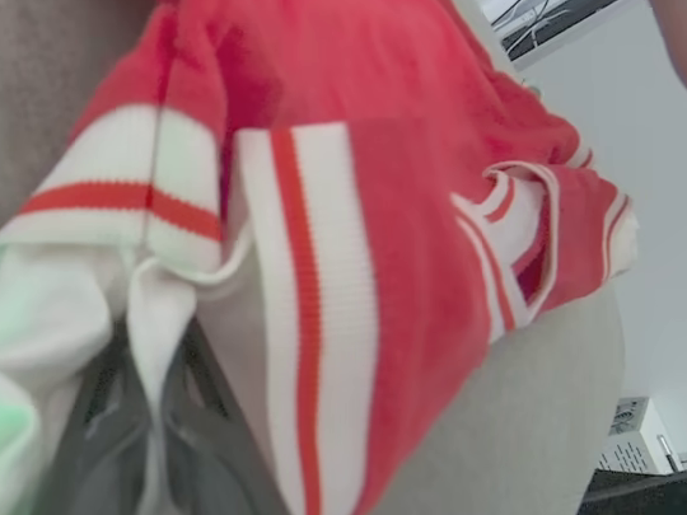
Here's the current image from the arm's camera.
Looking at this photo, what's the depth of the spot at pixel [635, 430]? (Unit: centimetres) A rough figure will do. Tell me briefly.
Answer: Looks like 115 cm.
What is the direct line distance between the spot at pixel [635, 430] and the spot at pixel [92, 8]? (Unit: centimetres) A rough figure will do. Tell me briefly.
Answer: About 117 cm, straight-line.
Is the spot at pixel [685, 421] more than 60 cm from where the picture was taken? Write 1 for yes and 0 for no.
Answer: 1
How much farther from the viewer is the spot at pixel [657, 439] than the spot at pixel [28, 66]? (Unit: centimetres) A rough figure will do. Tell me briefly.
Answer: My estimate is 106 cm.
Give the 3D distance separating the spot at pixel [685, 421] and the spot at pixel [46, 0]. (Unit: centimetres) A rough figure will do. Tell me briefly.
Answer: roughly 131 cm
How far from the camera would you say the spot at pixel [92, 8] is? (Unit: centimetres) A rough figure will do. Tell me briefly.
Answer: I'd say 13 cm.
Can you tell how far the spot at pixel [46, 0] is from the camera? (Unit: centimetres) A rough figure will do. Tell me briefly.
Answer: About 12 cm.
